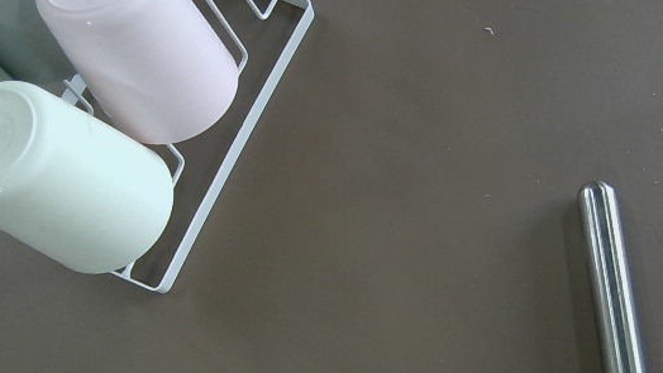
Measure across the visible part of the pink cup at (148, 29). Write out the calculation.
True span ≈ 6.3 cm
Edges: (82, 76), (190, 0)
Apparent span = sqrt((190 - 82)^2 + (76 - 0)^2) = 132 px
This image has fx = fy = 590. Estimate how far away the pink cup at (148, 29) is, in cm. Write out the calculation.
Distance from the camera = focal length * true span / apparent span = 590 * 6.3 / 132 = 28.2 cm
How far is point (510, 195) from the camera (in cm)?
39.3
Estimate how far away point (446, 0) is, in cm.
43.2
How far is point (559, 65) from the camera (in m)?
0.416
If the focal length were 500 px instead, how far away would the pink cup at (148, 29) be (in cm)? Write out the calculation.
Distance from the camera = focal length * true span / apparent span = 500 * 6.3 / 132 = 23.9 cm
